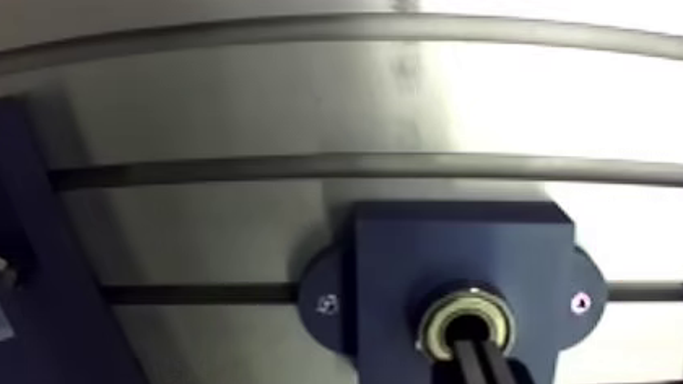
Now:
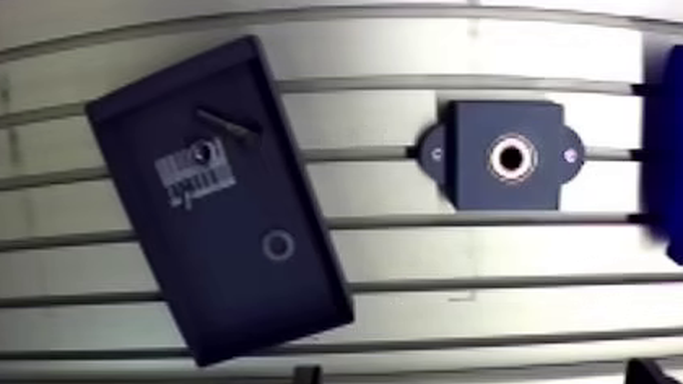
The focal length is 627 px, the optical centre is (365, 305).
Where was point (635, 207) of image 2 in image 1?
[682, 372]
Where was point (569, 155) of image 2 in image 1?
[579, 302]
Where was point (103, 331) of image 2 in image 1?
out of view
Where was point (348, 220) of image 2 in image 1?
out of view
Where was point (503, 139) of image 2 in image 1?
[450, 287]
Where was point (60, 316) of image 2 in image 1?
out of view
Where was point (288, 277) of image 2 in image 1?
out of view
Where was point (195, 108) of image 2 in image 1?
out of view
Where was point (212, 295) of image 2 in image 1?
out of view
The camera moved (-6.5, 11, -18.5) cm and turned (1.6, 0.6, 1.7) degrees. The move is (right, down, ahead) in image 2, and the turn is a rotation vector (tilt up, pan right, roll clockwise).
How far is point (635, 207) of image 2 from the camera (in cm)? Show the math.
Same point in image 1: (682, 372)
Lens distortion: too large to triangulate
Depth by eye ~ 44.4 cm
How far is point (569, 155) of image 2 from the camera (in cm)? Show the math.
Same point in image 1: (579, 302)
Lens distortion: too large to triangulate
Depth by eye ~ 42.0 cm
